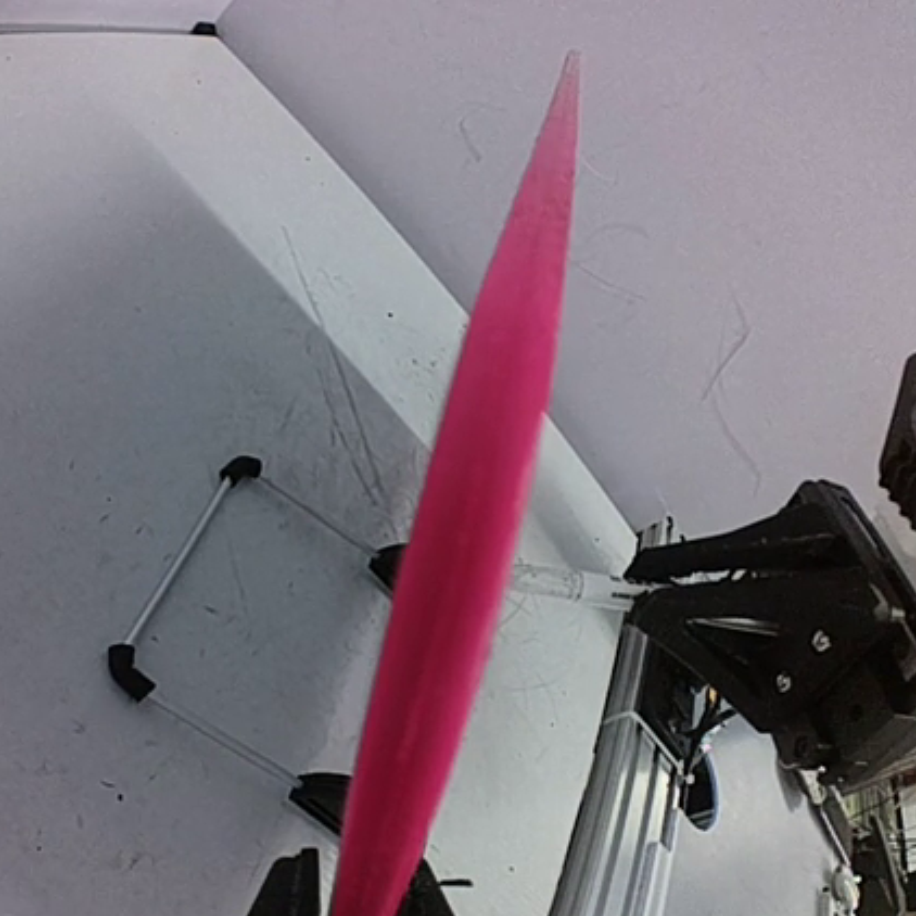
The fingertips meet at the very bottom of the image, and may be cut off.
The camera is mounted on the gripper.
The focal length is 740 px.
[request] vertical gripper-frame offset to the pink blade seen at column 454, row 567, in centimeters?
[reply] You need 6.6cm up.
[request] Relative to my fingertips, how far to the side is the pink blade seen at column 454, row 567, in centimeters?
[reply] Roughly 0.5cm right.
